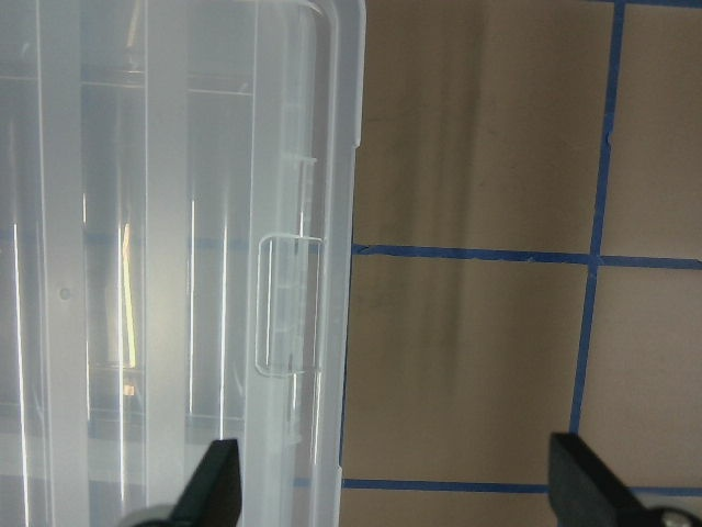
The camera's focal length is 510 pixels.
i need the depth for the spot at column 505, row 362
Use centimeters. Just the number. 50.4
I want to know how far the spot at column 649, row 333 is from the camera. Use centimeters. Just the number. 50.3
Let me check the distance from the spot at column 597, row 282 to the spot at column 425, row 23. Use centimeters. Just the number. 29.2
